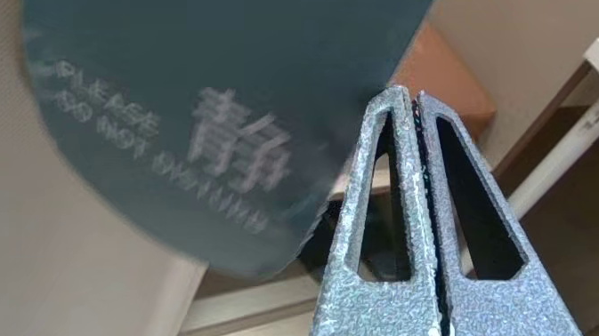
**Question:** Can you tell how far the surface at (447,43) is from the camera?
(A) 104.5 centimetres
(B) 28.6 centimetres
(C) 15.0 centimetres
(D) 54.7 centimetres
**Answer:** A

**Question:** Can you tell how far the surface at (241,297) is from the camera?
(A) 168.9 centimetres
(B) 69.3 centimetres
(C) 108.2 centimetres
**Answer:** C

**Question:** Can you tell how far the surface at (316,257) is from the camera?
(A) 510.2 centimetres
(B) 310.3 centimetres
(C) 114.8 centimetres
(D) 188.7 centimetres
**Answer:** C

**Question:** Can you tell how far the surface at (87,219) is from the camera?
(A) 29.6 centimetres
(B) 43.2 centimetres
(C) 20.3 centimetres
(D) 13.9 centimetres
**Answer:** A

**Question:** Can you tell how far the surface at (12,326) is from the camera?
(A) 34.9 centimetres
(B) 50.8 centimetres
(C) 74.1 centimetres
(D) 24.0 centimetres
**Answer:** A

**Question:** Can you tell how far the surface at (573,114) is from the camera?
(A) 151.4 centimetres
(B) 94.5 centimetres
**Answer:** B

